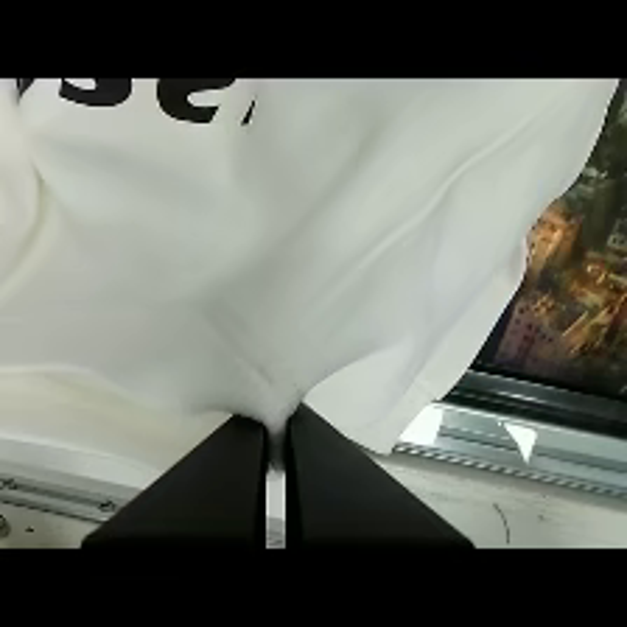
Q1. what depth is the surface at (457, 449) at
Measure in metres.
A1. 0.398 metres

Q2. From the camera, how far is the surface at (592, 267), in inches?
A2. 13.4 inches

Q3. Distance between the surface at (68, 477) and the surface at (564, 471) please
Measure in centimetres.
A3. 32.9 centimetres

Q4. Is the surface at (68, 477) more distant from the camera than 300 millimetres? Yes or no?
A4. Yes

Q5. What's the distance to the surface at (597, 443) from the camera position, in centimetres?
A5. 38.3 centimetres

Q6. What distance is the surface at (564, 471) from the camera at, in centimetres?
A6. 39.5 centimetres

